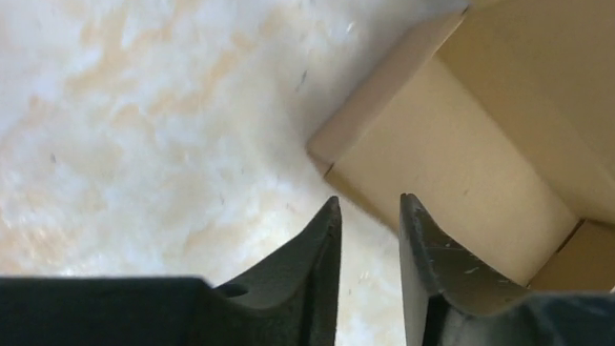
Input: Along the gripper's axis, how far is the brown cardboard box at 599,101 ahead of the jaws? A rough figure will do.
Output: 6 centimetres.
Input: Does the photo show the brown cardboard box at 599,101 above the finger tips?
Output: Yes.
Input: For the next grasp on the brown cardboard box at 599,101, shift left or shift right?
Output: Right.
